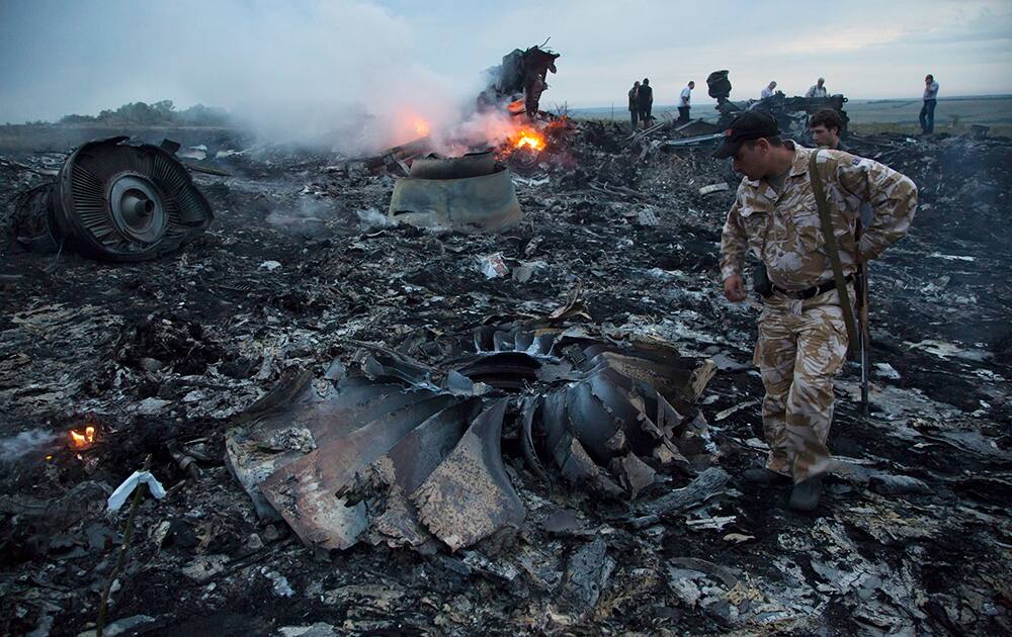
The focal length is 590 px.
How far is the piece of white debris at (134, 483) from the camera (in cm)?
296.3
